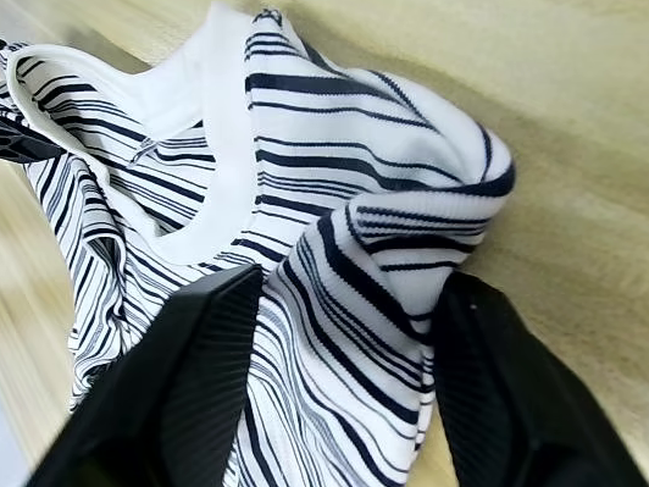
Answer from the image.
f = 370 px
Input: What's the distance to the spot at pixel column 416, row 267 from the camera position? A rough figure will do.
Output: 0.08 m.
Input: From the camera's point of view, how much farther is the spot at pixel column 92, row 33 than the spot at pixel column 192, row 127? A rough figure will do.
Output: 0.07 m.
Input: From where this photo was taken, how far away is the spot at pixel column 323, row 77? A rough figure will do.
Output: 0.10 m.
